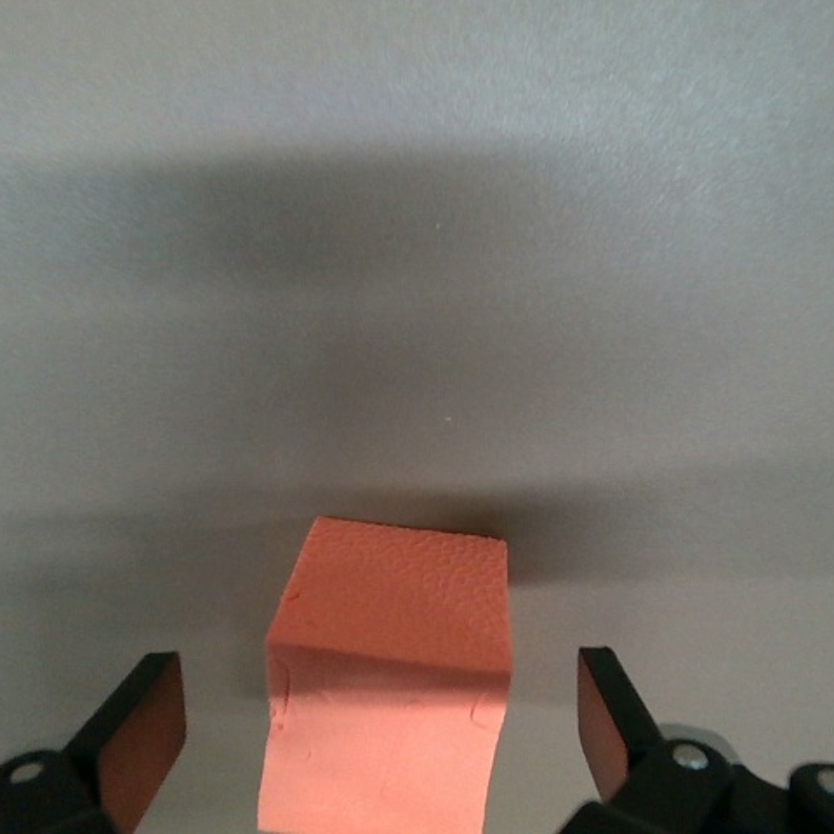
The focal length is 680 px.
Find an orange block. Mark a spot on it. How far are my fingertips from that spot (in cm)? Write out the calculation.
Where the fingertips would meet: pixel (382, 664), depth ~ 16.4 cm
Orange block: pixel (390, 638), depth ~ 15.5 cm
Ahead = object depth - fingertip depth = 15.5 - 16.4 = -0.9 cm
Right of the fingertips ~ 0.2 cm
Down from the fingertips ~ -0.9 cm
Straight-line distance = sqrt(ahead**2 + right**2 + down**2) = sqrt((-0.9)**2 + 0.2**2 + (-0.9)**2) = 1.3 cm
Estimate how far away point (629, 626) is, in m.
0.21
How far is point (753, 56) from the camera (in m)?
0.16
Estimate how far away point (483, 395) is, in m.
0.19
